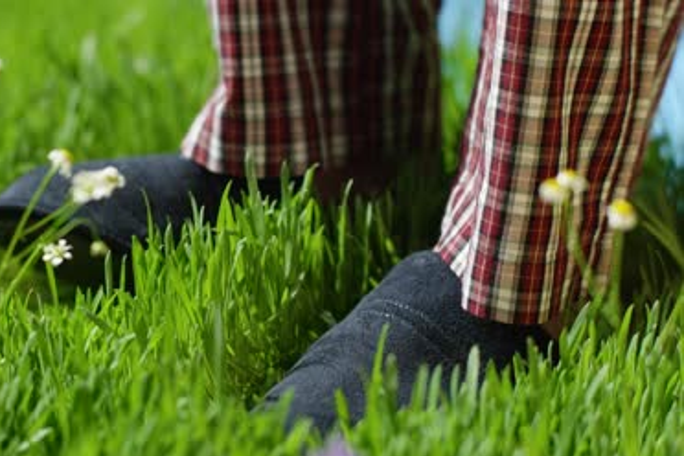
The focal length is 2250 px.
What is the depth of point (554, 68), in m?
1.295
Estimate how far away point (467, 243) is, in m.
1.371
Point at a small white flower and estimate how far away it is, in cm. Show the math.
Pixel: (96, 184)
Endpoints: (72, 192), (124, 177)
Apparent span = √((124 - 72)² + (192 - 177)²) = 54 px
Physical span ≈ 3.1 cm
Depth = focal length · physical span / apparent span = 2250 · 3.1 / 54 = 129.2 cm
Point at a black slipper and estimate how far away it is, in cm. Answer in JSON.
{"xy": [120, 210], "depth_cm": 152.7}
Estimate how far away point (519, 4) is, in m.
1.292
